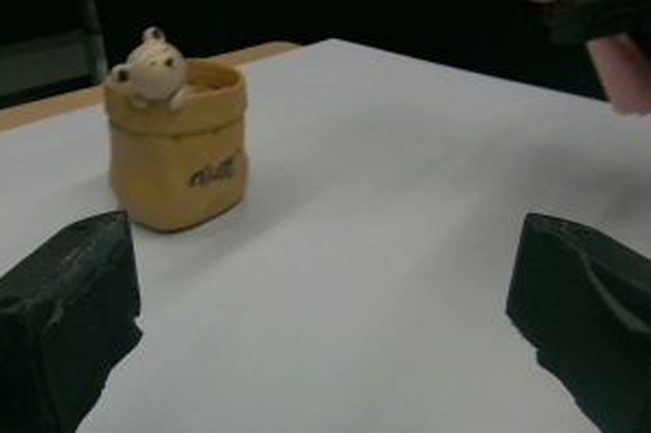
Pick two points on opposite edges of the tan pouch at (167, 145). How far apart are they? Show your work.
Physical span ≈ 7.1 cm
Edges: (112, 149), (241, 140)
Span in pixels = sqrt((241 - 112)^2 + (149 - 140)^2) = 129 px
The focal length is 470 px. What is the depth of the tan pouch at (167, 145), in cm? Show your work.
Distance = focal length * physical span / span in pixels = 470 * 7.1 / 129 = 25.9 cm
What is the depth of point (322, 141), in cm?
38.8
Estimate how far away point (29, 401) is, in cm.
6.8
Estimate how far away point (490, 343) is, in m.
0.219
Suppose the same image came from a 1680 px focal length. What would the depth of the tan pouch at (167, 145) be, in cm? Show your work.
Distance = focal length * physical span / span in pixels = 1680 * 7.1 / 129 = 92.5 cm
